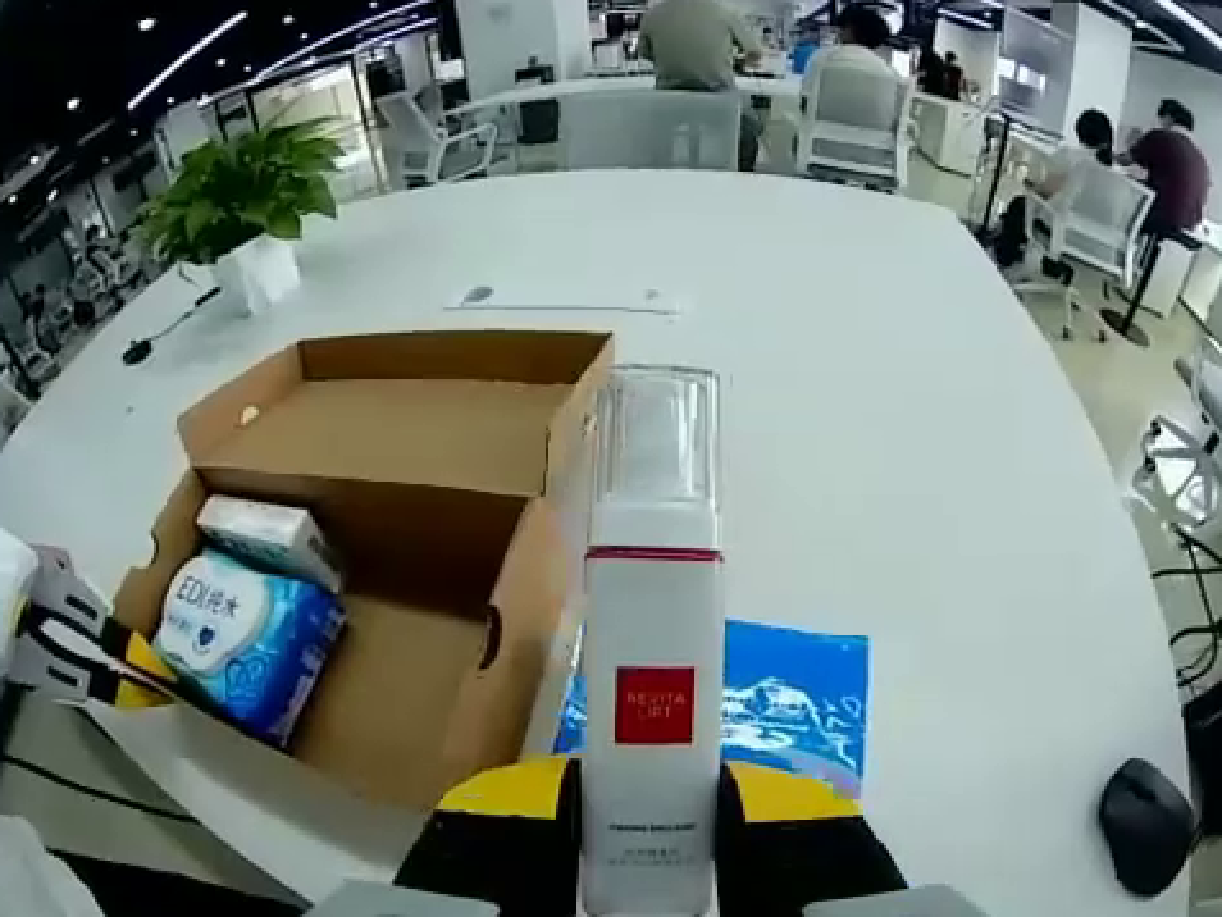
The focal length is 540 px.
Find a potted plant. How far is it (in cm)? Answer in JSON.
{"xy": [231, 211], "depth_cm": 52.9}
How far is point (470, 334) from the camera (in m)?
0.377
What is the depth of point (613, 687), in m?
0.098
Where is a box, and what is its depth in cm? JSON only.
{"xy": [429, 449], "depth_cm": 30.8}
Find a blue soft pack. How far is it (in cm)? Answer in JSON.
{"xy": [247, 639], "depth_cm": 25.5}
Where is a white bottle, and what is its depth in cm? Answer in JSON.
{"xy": [651, 654], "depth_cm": 9.8}
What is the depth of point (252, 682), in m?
0.247
